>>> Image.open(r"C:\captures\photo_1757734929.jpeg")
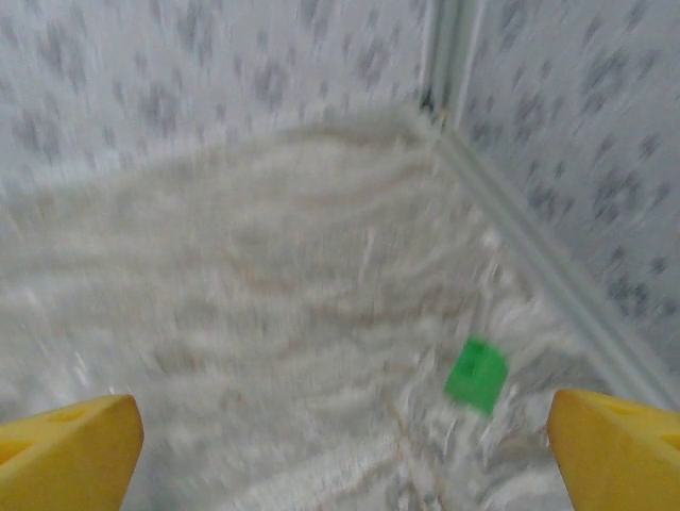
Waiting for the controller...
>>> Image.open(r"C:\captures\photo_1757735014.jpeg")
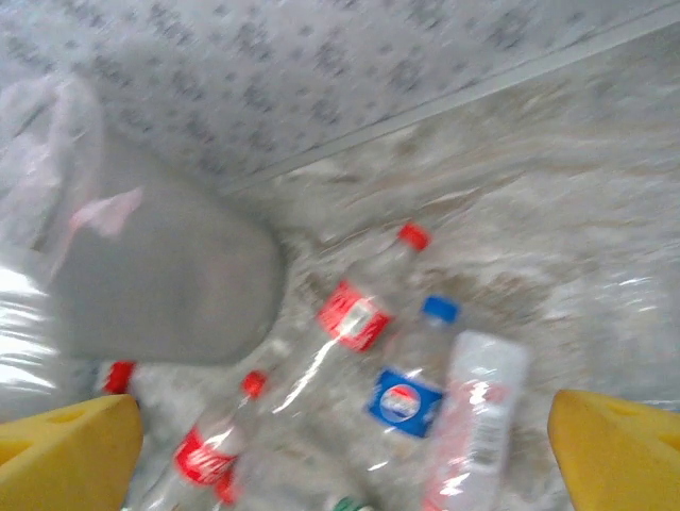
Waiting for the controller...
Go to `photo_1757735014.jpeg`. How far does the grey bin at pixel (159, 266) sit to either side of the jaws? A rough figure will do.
Measured sideways from the fingers, the position of the grey bin at pixel (159, 266) is 166 mm left.
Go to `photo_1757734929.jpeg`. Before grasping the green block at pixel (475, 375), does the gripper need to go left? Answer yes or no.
No
